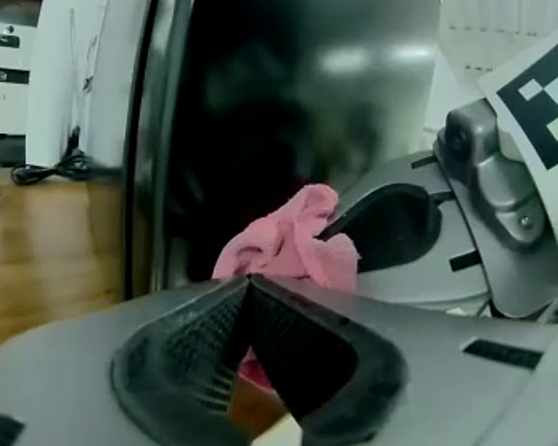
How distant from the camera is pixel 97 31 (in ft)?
2.833

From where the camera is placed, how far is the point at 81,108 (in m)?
0.968

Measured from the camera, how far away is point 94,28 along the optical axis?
0.831 meters

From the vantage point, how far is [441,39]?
2.833m

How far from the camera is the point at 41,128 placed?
74.1 cm

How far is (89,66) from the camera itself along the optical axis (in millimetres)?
913

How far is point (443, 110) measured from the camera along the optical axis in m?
4.567

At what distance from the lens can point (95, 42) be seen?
881 mm

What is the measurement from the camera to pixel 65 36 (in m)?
0.642
